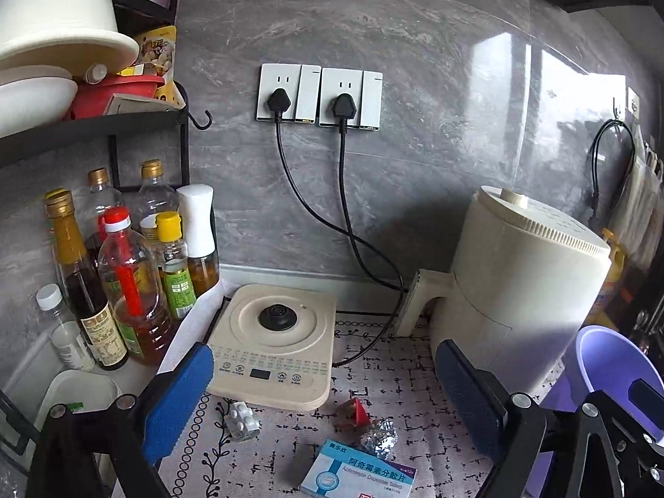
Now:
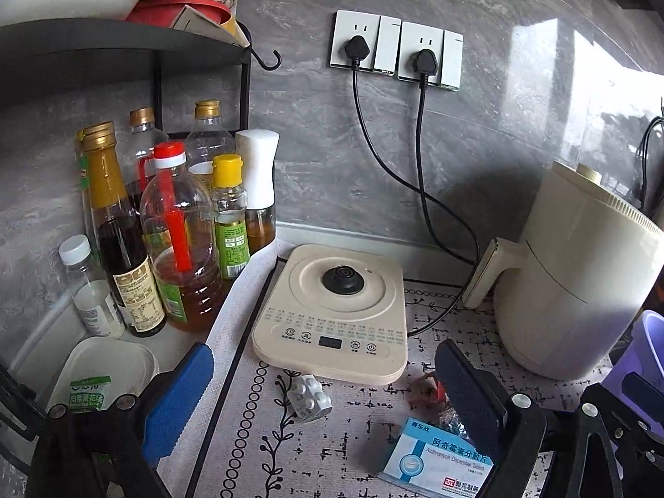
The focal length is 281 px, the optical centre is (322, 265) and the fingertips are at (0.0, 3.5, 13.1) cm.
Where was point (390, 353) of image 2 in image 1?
[313, 382]
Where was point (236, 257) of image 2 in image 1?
[183, 300]
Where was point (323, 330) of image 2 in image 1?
[255, 363]
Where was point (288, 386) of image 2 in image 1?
[227, 411]
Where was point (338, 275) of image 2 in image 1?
[272, 313]
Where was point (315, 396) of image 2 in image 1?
[244, 419]
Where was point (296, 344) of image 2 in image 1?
[231, 376]
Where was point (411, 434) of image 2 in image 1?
[328, 454]
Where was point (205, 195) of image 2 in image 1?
[148, 251]
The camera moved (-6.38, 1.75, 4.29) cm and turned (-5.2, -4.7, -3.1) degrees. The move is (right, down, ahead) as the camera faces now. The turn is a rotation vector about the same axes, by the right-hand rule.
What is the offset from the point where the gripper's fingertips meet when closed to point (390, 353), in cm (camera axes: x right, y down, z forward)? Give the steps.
Match in image 1: (313, 382)
Lens distortion: too large to triangulate
Depth ≈ 28.5 cm
Right of the camera ≈ 7.3 cm
Down from the camera ≈ 9.4 cm
Offset = (right, down, depth) - fingertips = (7.3, 9.4, 28.5) - (0.0, 3.5, 13.1) = (7.3, 5.9, 15.4) cm
Would closing now pinch that exact spot? no
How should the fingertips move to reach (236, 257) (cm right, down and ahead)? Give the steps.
Match in image 1: (183, 300)
Lens distortion: too large to triangulate
Depth ≈ 34.9 cm
Right of the camera ≈ -11.0 cm
Down from the camera ≈ -1.1 cm
Offset = (right, down, depth) - fingertips = (-11.0, -1.1, 34.9) - (0.0, 3.5, 13.1) = (-11.0, -4.6, 21.8) cm
Would closing now pinch that exact spot? no
